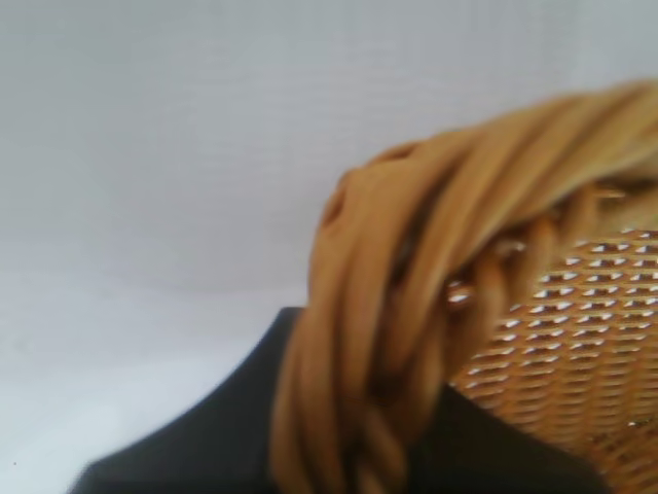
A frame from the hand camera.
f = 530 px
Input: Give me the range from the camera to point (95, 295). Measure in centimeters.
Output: 21.6 cm or so.
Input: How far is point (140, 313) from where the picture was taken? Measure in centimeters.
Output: 22.5 cm, roughly.
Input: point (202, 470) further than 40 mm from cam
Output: Yes
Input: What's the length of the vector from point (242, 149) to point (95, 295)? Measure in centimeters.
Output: Straight line: 8.4 cm.
